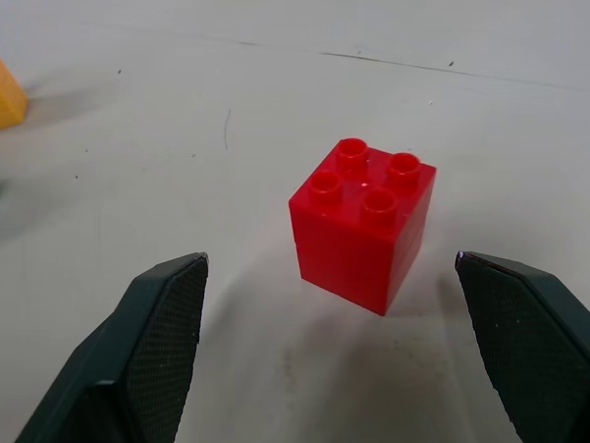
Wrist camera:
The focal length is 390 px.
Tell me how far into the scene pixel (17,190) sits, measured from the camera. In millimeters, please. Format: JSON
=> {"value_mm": 173}
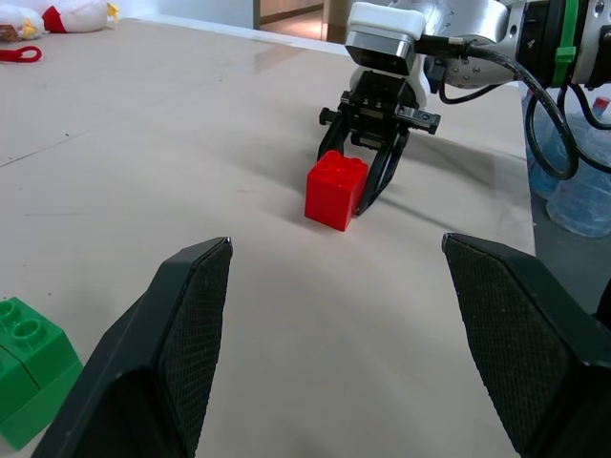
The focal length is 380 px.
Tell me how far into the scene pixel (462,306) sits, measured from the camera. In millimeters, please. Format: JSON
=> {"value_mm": 93}
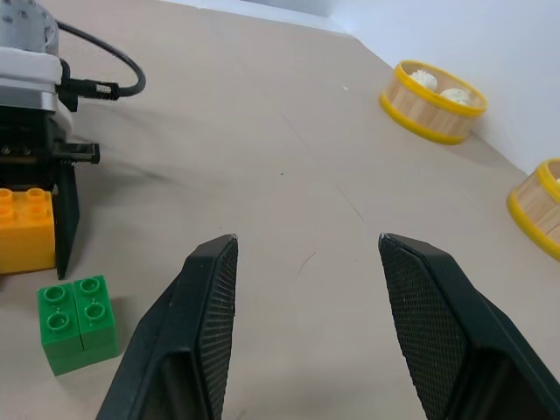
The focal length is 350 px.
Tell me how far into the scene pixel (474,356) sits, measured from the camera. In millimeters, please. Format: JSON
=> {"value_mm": 59}
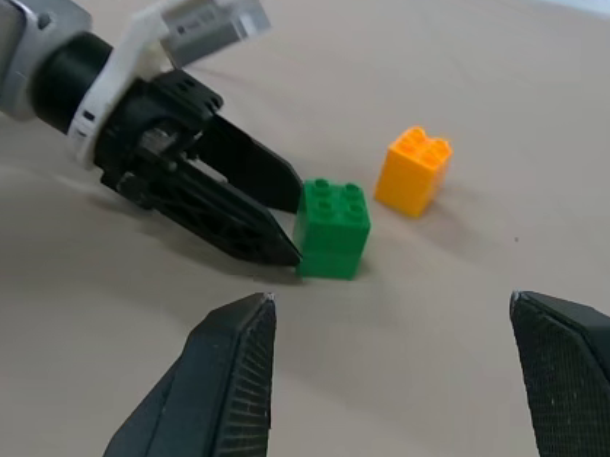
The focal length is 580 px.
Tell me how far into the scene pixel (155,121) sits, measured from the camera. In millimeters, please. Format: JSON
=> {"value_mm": 248}
